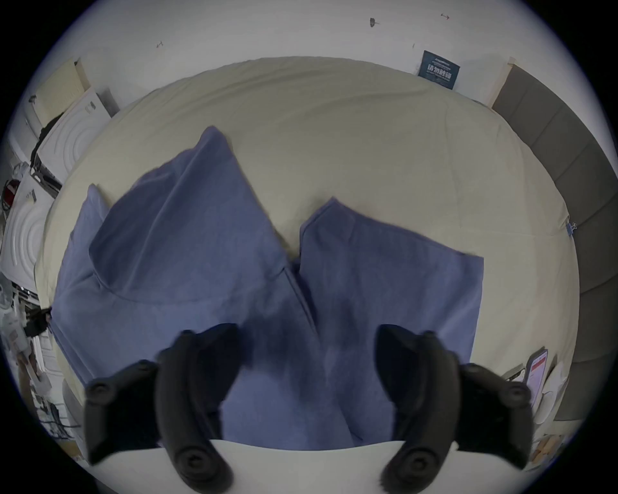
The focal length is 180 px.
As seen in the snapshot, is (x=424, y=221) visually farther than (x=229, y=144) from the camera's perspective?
No

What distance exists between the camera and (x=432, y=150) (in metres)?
0.18

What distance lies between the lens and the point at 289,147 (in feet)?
0.57

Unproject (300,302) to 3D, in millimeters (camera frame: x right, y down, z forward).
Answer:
(-6, 38, 121)

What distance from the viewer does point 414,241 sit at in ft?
0.45

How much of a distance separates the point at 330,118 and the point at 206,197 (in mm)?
175

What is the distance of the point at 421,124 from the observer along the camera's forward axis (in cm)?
20.1

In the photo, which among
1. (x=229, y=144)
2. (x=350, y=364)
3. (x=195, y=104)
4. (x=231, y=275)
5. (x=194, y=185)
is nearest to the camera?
(x=350, y=364)

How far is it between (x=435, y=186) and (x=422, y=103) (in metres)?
0.24

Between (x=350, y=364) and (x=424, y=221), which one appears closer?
(x=350, y=364)

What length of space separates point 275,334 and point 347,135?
224 millimetres

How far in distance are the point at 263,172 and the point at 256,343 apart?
0.533 ft

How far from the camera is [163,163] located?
17.6 cm

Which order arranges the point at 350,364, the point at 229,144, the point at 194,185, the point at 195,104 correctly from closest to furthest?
1. the point at 350,364
2. the point at 194,185
3. the point at 229,144
4. the point at 195,104

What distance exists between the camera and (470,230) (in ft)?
0.46

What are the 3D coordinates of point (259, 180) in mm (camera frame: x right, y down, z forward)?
(-47, -62, 158)

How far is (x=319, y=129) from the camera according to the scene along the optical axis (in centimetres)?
18.5

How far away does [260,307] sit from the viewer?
14.8 cm

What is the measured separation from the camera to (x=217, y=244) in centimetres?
13.8

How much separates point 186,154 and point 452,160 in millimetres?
337

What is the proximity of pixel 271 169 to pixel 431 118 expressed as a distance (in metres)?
0.28

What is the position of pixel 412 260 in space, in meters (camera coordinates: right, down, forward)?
(0.083, 0.011, 0.132)
